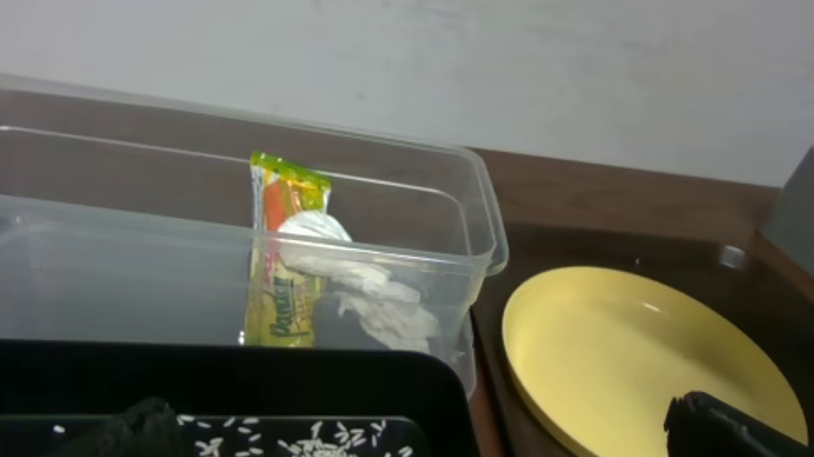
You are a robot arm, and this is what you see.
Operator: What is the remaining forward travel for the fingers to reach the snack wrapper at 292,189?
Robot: Around 0.249 metres forward.
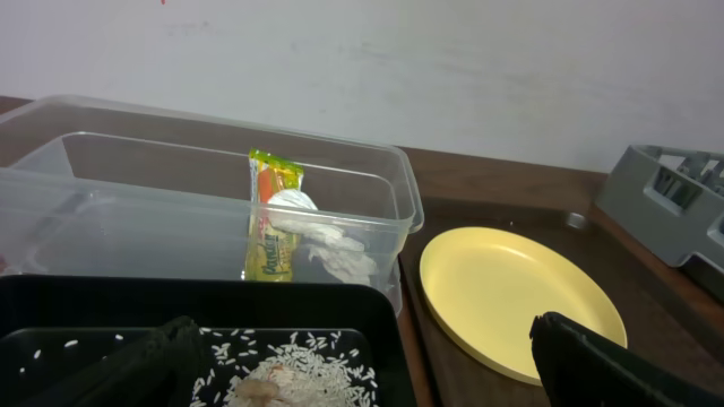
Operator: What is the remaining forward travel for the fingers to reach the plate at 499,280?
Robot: Around 0.226 metres forward.
